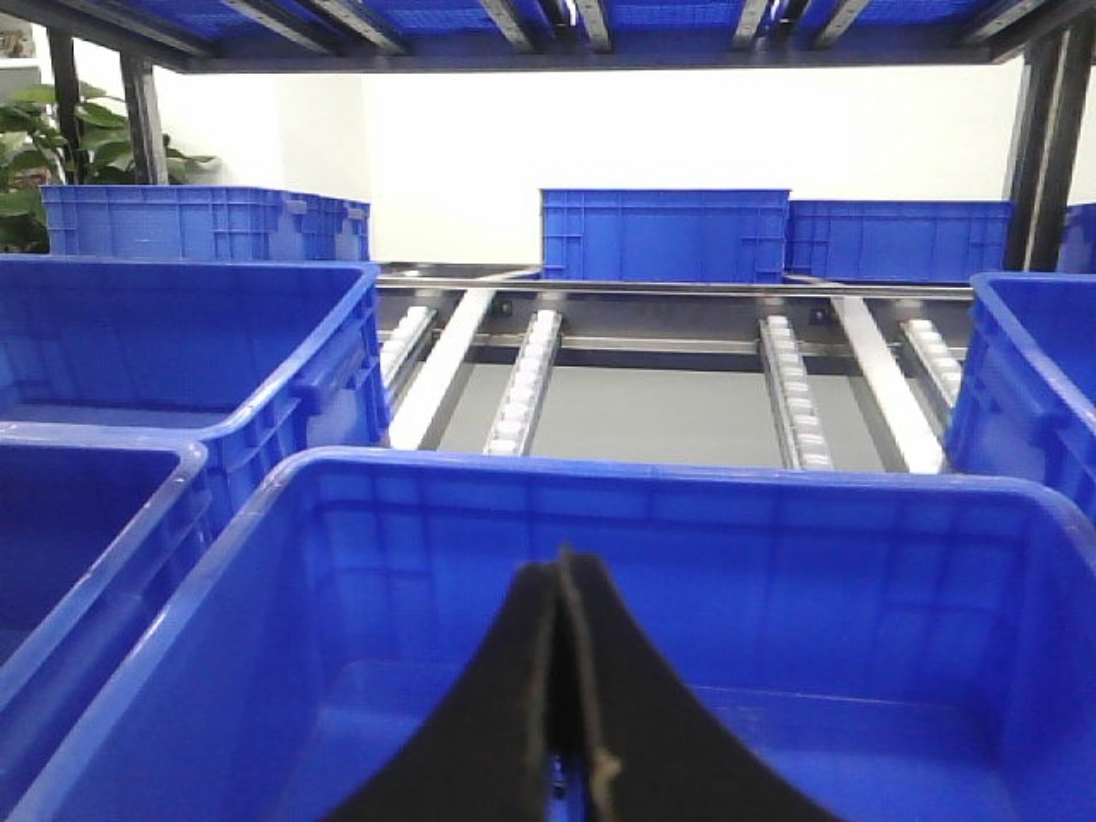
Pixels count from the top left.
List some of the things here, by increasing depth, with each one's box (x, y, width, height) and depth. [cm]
- blue plastic bin: [14, 449, 1082, 373], 50.2 cm
- blue plastic bin: [0, 425, 211, 392], 54.3 cm
- blue plastic bin: [945, 274, 151, 247], 58.2 cm
- blue plastic bin: [0, 257, 389, 270], 85.1 cm
- metal roller rack: [0, 0, 1096, 473], 102.9 cm
- blue plastic bin: [543, 190, 246, 93], 148.2 cm
- blue plastic bin: [43, 185, 323, 77], 155.5 cm
- blue plastic bin: [788, 200, 224, 83], 176.2 cm
- blue plastic bin: [1058, 204, 38, 70], 177.9 cm
- blue plastic bin: [334, 200, 36, 60], 192.8 cm

